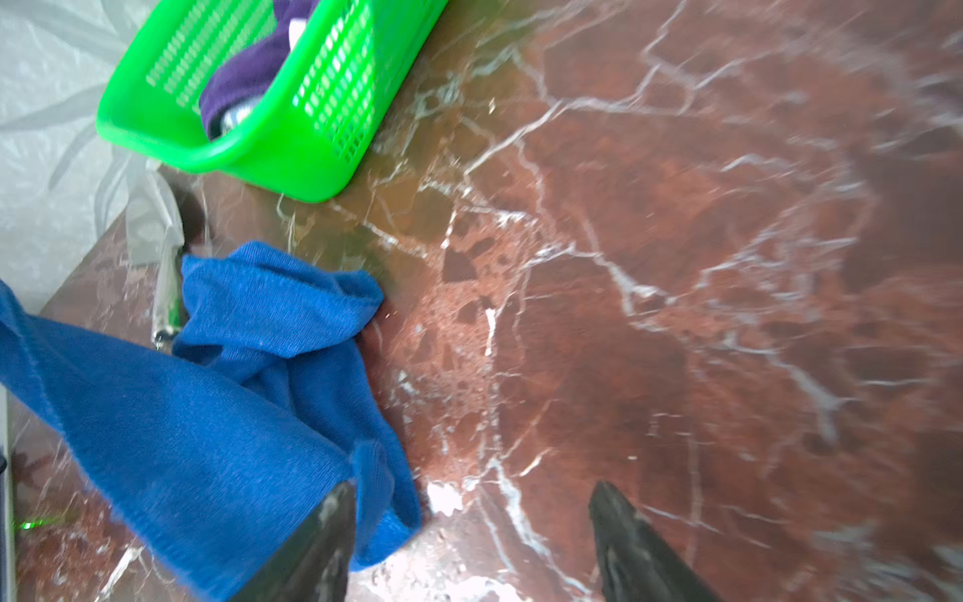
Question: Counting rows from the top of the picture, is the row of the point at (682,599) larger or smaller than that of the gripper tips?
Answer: Larger.

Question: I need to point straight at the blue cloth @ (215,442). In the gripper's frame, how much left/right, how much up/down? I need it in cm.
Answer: 11.3 left / 3.4 down

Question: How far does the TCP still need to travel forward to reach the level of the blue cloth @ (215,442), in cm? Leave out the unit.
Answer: 5.0

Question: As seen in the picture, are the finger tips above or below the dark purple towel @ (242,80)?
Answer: Below.

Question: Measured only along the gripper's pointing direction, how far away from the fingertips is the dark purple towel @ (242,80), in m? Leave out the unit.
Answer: 0.236

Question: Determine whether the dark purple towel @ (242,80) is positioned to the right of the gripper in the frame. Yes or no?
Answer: No.

